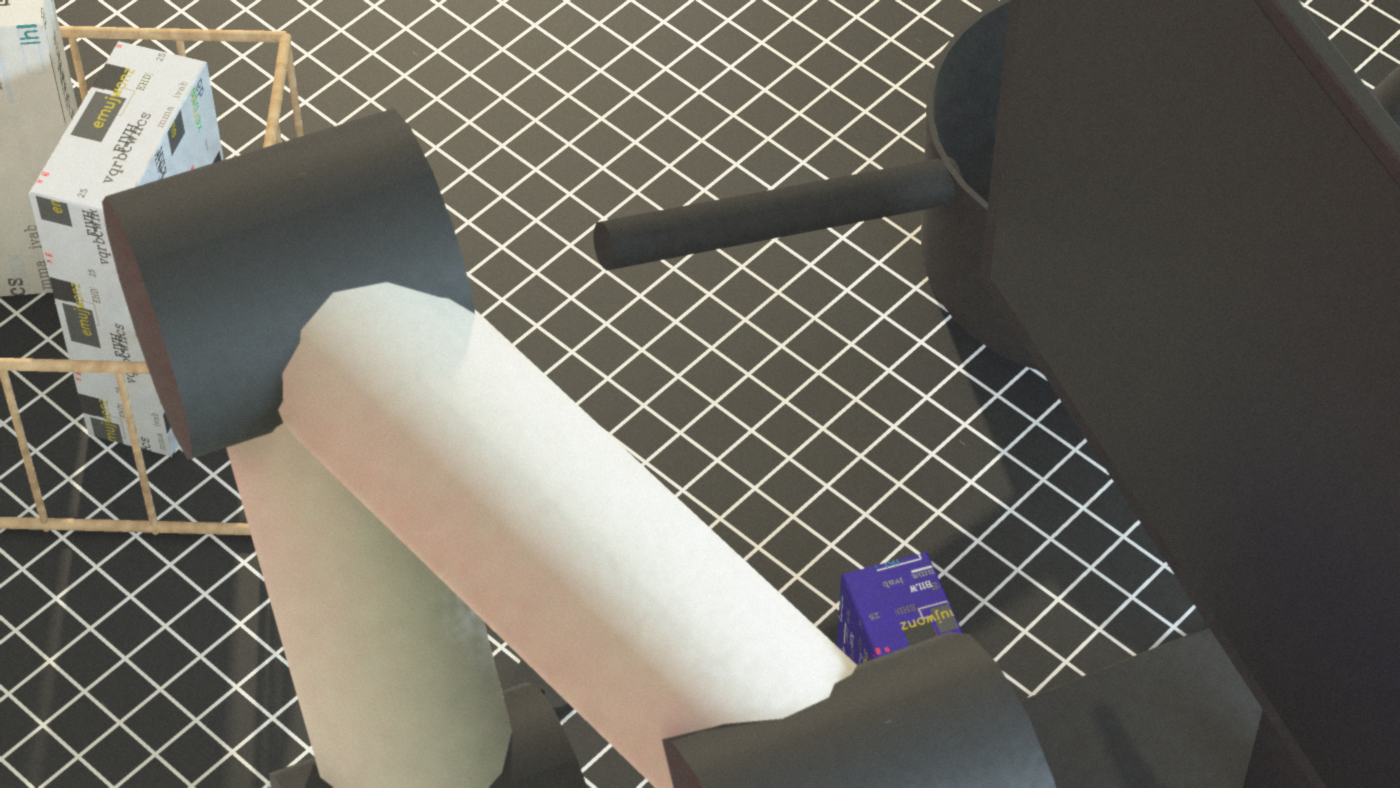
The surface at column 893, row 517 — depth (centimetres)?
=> Around 145 cm.
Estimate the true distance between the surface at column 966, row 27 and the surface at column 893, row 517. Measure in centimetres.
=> Around 24 cm.
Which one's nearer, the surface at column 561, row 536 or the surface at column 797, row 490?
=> The surface at column 561, row 536.
